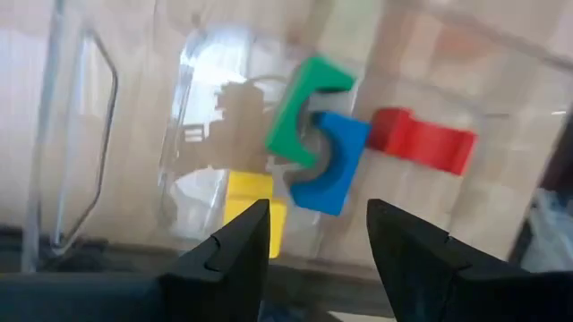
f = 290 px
Q: Zoomed in at the bottom of this image and scrolling up, which of the green block at column 300, row 102 or the blue block at column 333, row 165 comes into view first?
A: The blue block
Q: Suppose the image is mirrored top-to-bottom; is the blue block at column 333, row 165 then positioned higher in it than the green block at column 300, row 102?
A: Yes
Q: Tapping the red block at column 425, row 141 on its left edge sends it which way, toward the centre or away from the centre of the image?
A: Away from the centre
Q: Looking from the camera, where would a wedge on the green block at column 300, row 102 stop it from drifting sideways into the red block at column 425, row 141, right or left?
A: Right
